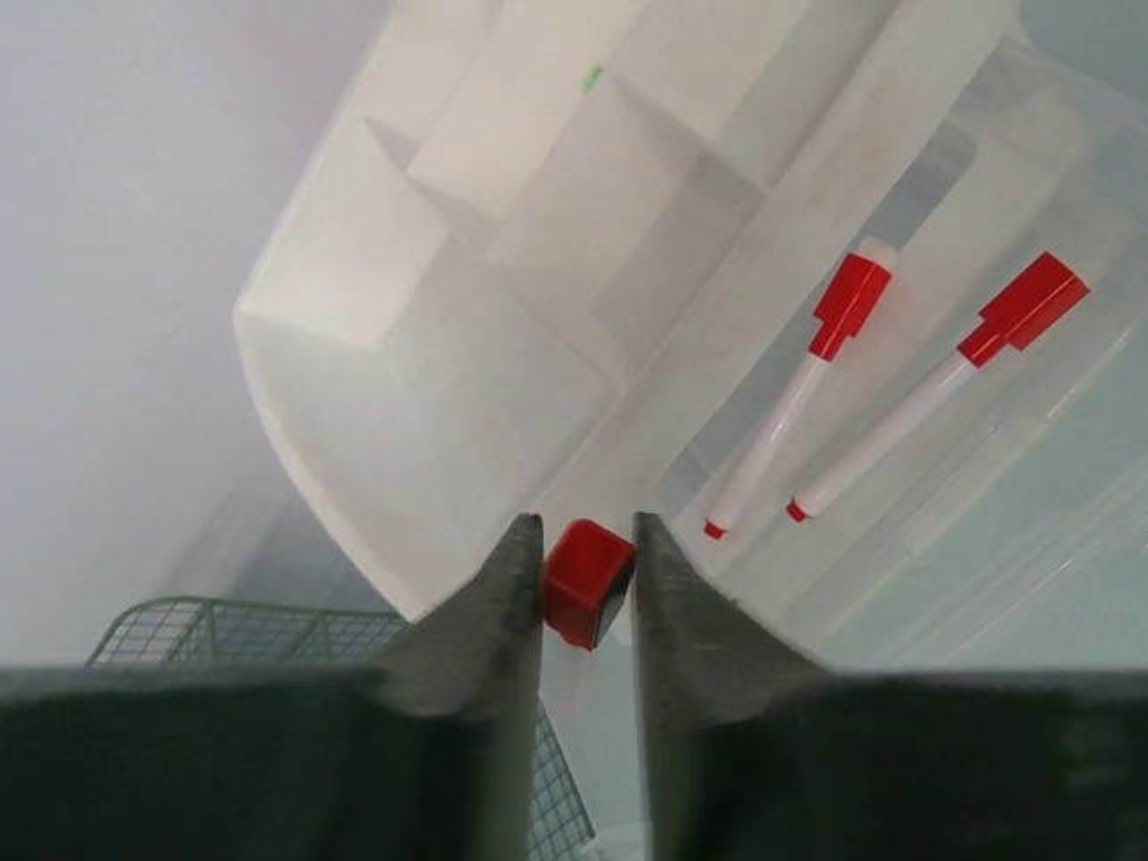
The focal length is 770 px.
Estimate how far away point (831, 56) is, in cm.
20.0
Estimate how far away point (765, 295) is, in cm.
19.6
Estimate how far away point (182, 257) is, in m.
0.386
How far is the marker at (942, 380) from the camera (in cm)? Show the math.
Actual size ≈ 10.3 cm
Edge pixels: (789, 515), (1070, 269)
Apparent size = √((1070 − 789)² + (515 − 269)²) = 373 px
Depth = focal length × actual size / apparent size = 770 × 10.3 / 373 = 21.3 cm
